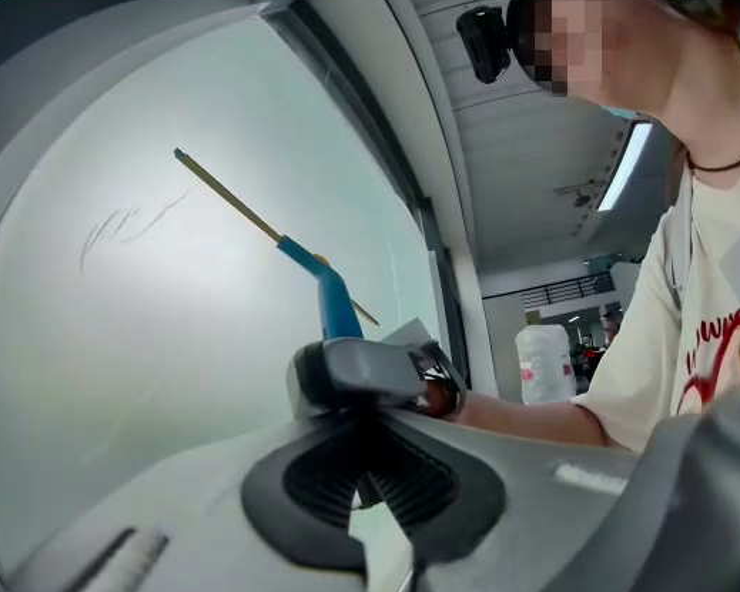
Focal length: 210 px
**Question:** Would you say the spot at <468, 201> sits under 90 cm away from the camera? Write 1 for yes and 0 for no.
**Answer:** 0

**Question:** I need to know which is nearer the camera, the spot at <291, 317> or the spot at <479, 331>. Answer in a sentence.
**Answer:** Of the spot at <291, 317> and the spot at <479, 331>, the shallower in depth is the spot at <291, 317>.

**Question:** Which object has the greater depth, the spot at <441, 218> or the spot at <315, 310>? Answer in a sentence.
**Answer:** In terms of distance to the camera, between the spot at <441, 218> and the spot at <315, 310> the larger belongs to the spot at <441, 218>.

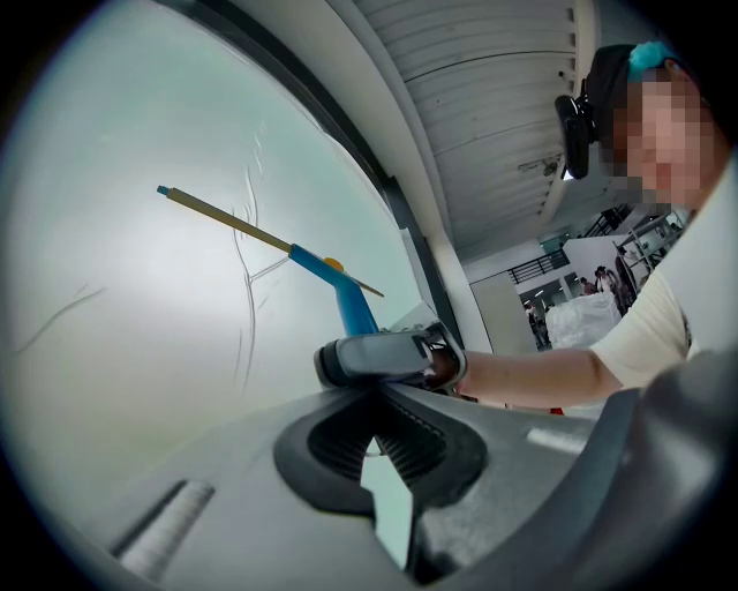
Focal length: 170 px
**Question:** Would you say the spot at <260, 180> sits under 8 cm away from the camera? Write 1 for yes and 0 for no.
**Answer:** 0

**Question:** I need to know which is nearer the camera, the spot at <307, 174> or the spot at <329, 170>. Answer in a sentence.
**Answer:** Of the spot at <307, 174> and the spot at <329, 170>, the shallower in depth is the spot at <307, 174>.

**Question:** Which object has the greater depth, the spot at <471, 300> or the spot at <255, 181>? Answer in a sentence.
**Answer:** In terms of distance to the camera, between the spot at <471, 300> and the spot at <255, 181> the larger belongs to the spot at <471, 300>.

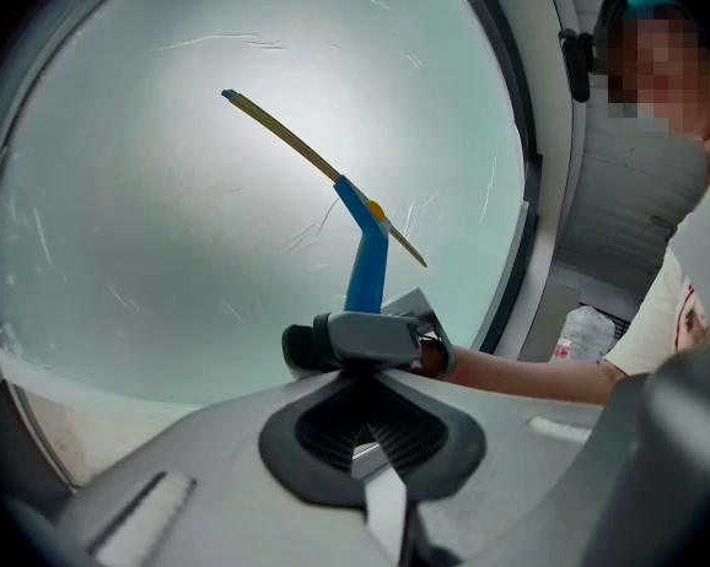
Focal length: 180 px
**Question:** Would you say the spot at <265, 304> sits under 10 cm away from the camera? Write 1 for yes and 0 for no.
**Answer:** 0

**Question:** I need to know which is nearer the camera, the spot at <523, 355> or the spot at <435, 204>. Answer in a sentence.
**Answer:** Of the spot at <523, 355> and the spot at <435, 204>, the shallower in depth is the spot at <435, 204>.

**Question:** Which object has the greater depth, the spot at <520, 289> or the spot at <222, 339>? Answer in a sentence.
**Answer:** In terms of distance to the camera, between the spot at <520, 289> and the spot at <222, 339> the larger belongs to the spot at <520, 289>.

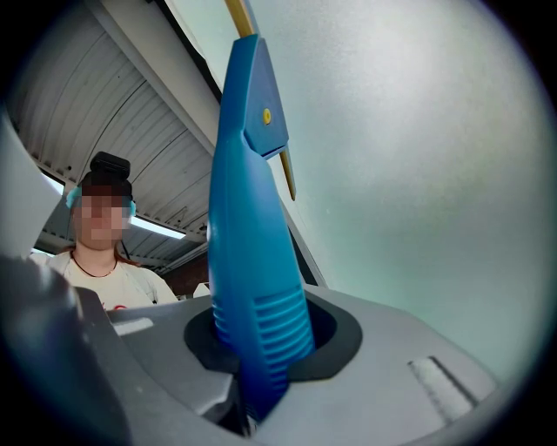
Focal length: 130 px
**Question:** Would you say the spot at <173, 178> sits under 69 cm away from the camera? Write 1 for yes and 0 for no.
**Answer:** 0

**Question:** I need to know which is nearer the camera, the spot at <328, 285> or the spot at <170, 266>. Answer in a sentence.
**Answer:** Of the spot at <328, 285> and the spot at <170, 266>, the shallower in depth is the spot at <328, 285>.

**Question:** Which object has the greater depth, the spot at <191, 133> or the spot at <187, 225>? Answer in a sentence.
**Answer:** In terms of distance to the camera, between the spot at <191, 133> and the spot at <187, 225> the larger belongs to the spot at <187, 225>.

